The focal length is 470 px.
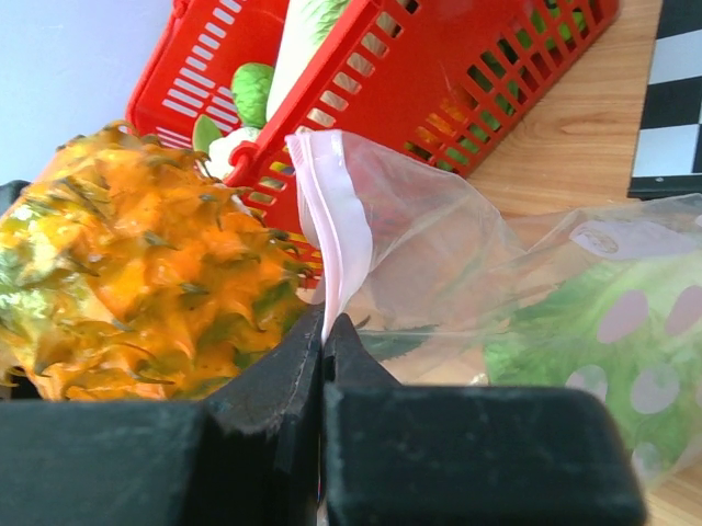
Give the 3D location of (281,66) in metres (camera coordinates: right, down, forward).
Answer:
(-0.056, -0.157, 0.373)

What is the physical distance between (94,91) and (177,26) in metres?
0.267

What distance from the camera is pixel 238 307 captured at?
0.130 meters

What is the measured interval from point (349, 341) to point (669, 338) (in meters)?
0.223

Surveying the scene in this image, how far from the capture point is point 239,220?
0.134 meters

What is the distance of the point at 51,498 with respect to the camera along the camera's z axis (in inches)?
1.20

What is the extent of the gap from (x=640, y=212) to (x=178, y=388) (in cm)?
32.2

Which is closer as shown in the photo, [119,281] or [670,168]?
[119,281]

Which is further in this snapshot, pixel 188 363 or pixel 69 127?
pixel 69 127

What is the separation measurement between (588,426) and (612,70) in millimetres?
458

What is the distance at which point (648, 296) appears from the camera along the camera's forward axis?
0.861ft

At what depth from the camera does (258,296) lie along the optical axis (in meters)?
0.133

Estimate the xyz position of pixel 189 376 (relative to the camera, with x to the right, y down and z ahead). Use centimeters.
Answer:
(-4.3, 3.0, 12.4)

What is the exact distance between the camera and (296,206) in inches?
15.66

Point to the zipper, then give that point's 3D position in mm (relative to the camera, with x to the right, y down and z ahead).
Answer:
(336, 219), at (-4, -12, 134)

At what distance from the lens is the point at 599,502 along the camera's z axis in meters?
0.031

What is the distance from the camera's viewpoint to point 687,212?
30.5cm

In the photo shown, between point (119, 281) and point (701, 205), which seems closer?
point (119, 281)
